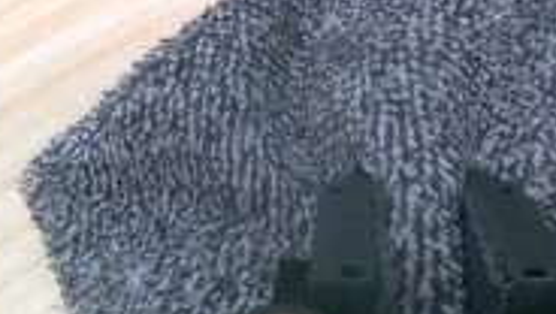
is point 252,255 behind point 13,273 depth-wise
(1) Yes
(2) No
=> (2) No
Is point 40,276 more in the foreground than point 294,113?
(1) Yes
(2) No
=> (2) No
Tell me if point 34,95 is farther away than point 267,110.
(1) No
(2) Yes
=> (2) Yes
